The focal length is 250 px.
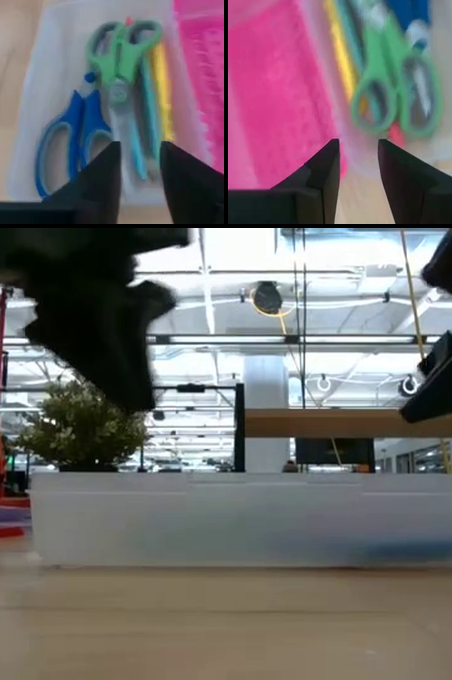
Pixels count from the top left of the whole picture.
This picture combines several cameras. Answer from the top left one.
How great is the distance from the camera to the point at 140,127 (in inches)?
7.77

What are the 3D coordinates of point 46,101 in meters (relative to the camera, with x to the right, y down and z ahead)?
(-0.060, -0.010, 0.227)

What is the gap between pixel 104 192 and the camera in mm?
63

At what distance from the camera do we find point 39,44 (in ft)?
0.772

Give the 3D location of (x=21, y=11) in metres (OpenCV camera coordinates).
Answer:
(-0.119, -0.133, 0.326)

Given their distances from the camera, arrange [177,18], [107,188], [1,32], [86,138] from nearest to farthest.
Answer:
[107,188] → [86,138] → [177,18] → [1,32]

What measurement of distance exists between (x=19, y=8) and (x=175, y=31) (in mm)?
219

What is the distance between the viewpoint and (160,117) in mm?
201

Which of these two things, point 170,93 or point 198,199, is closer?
point 198,199

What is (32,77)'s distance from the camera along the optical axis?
208mm

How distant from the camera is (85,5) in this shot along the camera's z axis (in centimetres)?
27.6

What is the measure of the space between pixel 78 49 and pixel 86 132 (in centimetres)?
11.5

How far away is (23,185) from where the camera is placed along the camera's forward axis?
17.1 centimetres

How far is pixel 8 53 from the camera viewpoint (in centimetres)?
28.2

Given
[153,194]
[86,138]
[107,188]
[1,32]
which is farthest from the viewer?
[1,32]

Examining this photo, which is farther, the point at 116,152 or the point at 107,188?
the point at 116,152

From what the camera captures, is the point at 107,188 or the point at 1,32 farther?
the point at 1,32

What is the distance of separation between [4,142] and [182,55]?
0.556 feet

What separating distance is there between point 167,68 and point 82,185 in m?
0.176

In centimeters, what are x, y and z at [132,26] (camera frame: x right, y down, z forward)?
(2.0, -8.6, 24.9)

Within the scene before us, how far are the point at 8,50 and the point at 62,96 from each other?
10.2 centimetres

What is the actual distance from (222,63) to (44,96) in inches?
6.63

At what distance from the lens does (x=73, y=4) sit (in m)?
0.274
